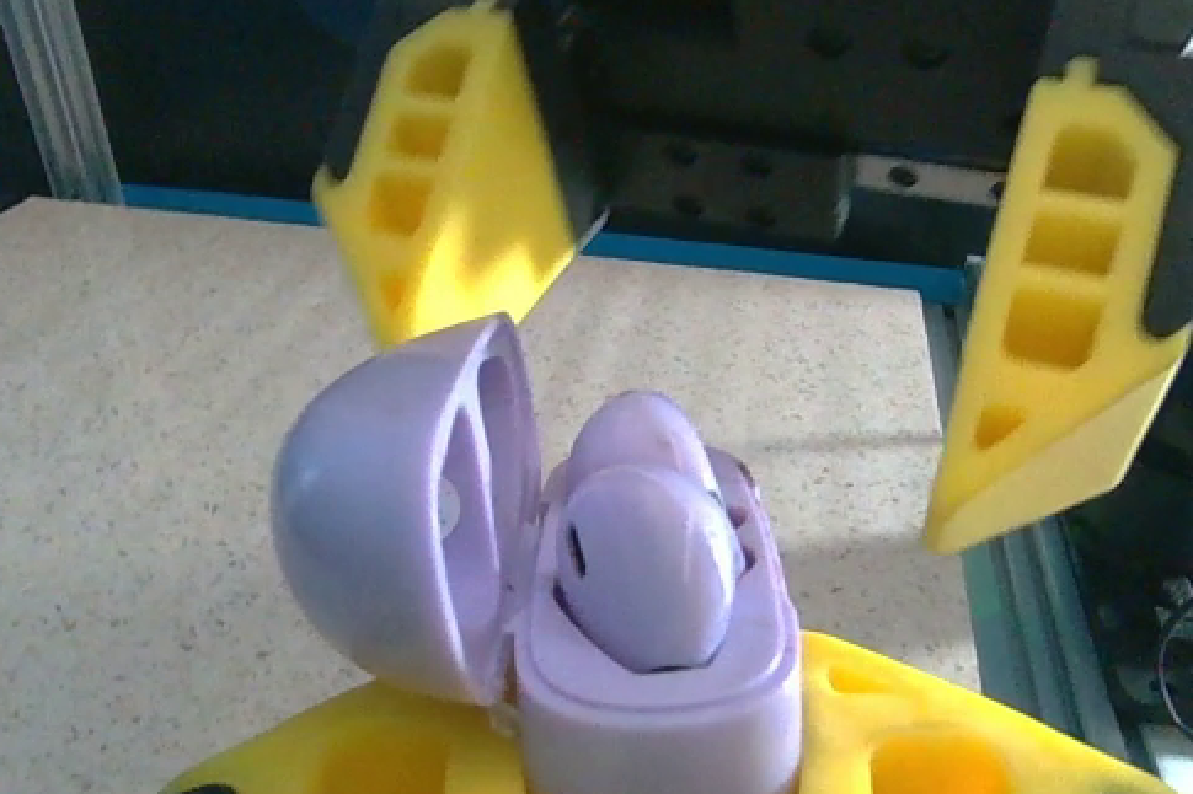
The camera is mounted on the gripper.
### Swinging the camera left or right would put the lilac charging case near (414,510) farther from the centre of view. Which is it?
right

### Should a person facing the camera turn left to look at the lilac charging case near (414,510)?
no

